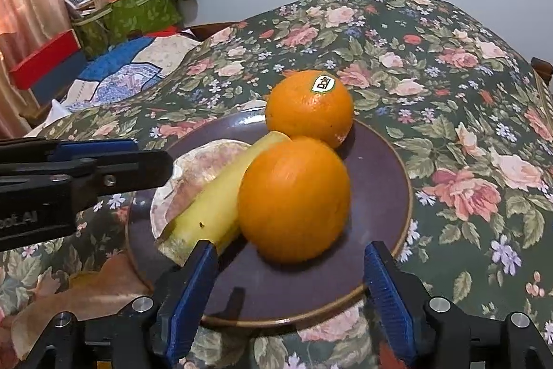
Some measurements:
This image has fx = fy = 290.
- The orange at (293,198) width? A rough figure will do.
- I'd estimate 6cm.
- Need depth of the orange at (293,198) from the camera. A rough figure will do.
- It's 13cm away.
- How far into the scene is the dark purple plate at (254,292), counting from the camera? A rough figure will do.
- About 14cm.
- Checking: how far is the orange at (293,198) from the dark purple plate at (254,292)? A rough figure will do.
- That's roughly 6cm.
